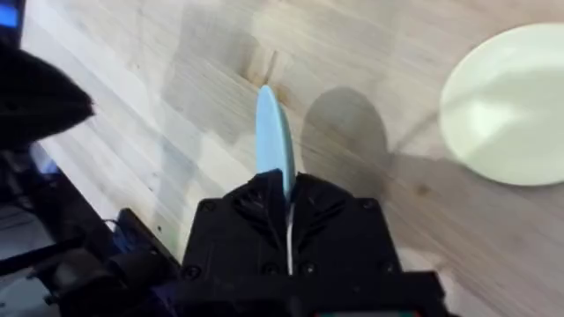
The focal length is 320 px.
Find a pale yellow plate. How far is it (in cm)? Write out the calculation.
Position in the image: (502, 98)
Opposite edges: (501, 33), (501, 181)
Apparent size = 181 − 33 = 148 px
True size ≈ 11.0 cm
Distance = focal length × true size / apparent size = 320 × 11.0 / 148 = 23.8 cm
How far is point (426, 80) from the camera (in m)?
0.272
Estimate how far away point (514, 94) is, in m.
0.239
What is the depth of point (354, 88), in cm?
30.6
